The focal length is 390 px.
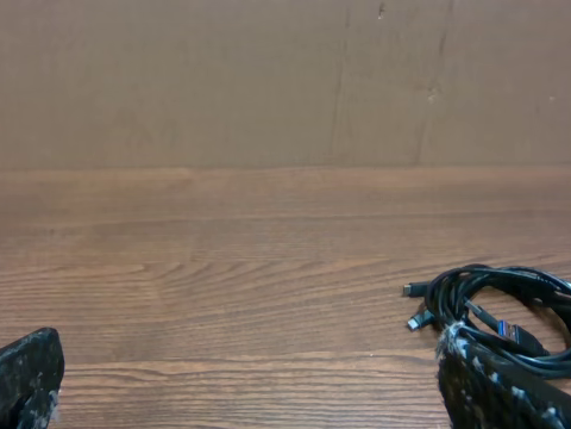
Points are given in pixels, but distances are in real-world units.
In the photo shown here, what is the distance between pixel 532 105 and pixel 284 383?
60.5 cm

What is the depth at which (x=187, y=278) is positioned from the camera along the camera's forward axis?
376 millimetres

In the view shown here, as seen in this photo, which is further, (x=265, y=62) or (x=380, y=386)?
(x=265, y=62)

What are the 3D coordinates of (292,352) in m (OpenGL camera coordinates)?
(0.005, -0.108, -0.305)

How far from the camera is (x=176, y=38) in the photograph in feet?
1.712

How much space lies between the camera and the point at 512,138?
0.663 metres

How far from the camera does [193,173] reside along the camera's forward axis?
59.2cm

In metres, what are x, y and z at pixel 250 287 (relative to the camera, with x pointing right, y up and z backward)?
(-0.034, -0.070, -0.369)

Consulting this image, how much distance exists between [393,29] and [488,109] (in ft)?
0.681

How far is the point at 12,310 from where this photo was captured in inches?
12.71

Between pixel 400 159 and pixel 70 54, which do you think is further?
pixel 400 159

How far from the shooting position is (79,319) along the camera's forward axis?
1.045 feet

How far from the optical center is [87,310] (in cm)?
32.9

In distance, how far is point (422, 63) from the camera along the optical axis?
58.4 cm

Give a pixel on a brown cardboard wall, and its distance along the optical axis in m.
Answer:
(231, 82), 0.561 m

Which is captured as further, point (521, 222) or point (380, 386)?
point (521, 222)

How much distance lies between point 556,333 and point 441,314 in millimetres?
100

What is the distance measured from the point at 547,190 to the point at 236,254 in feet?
1.566
